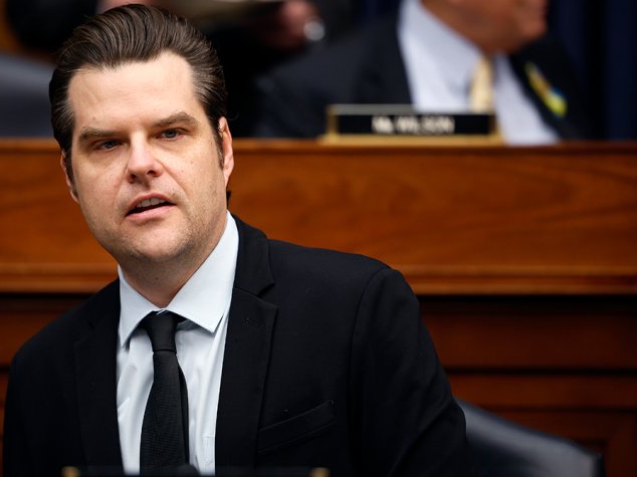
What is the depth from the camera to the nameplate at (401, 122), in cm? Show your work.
Opposite edges: (326, 119), (495, 121)
Real size across the line of sight ≈ 31.1 cm
Apparent size = √((495 - 326)² + (121 - 119)²) = 169 px
Focal length ≈ 2310 px
Distance from the camera = focal length · real size / apparent size = 2310 · 31.1 / 169 = 425.1 cm
